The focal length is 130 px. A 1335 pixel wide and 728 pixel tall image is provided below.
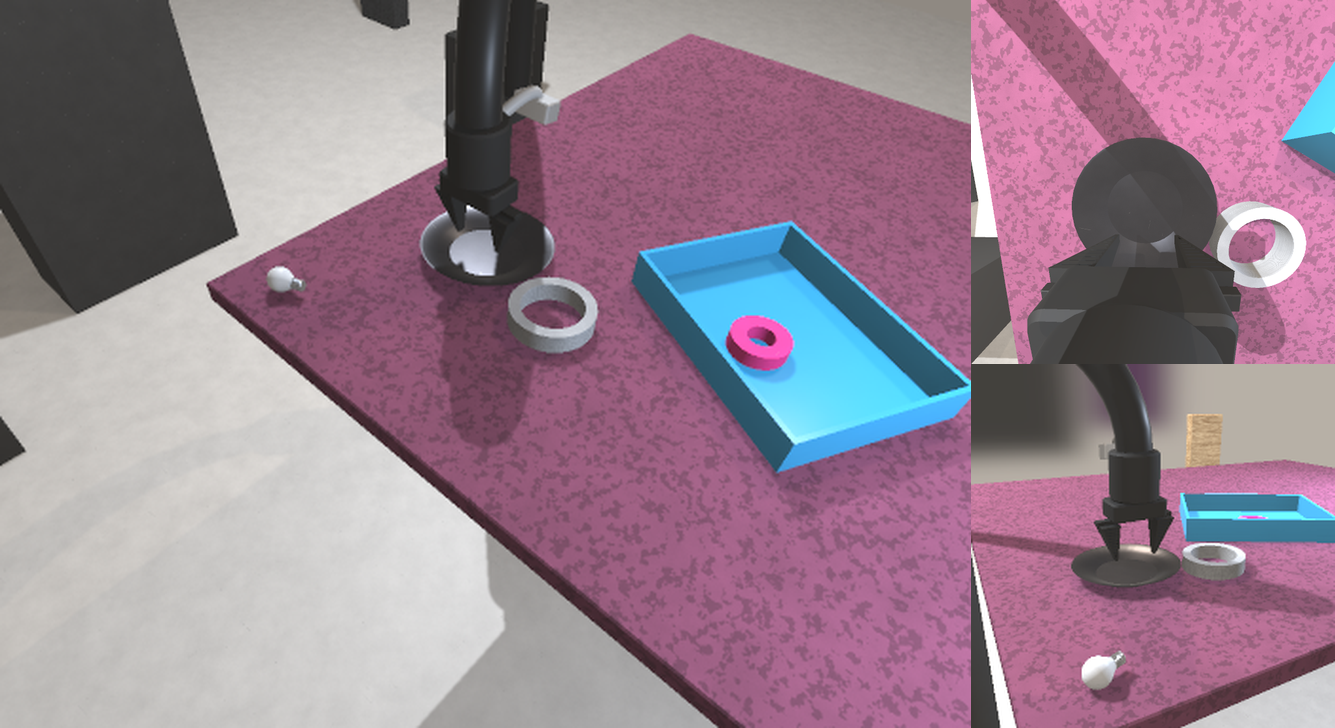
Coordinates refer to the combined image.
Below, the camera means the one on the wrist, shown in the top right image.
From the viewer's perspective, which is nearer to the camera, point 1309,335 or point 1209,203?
point 1209,203

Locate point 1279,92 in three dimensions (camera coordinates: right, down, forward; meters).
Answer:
(0.148, -0.104, 0.154)

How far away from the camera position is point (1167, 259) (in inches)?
6.71

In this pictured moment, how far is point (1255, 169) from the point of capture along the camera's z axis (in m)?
0.167

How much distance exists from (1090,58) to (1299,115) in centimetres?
25.2

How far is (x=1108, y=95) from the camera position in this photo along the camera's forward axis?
0.157 metres

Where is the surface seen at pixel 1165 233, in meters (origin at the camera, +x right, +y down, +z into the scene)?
(0.017, 0.068, 0.176)

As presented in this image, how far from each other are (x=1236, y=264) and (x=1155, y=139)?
198 mm

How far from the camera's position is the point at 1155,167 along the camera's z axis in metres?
0.161

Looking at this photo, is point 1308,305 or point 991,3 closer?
point 991,3

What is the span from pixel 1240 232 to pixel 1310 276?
0.401ft

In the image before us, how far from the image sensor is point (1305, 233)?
17.8 cm

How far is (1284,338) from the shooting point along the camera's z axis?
20.1 cm

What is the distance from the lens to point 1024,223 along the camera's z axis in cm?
18.1

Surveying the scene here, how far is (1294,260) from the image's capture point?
15.7cm

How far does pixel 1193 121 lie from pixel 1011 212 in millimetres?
267

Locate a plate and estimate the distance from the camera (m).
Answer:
[1144, 201], 0.171 m
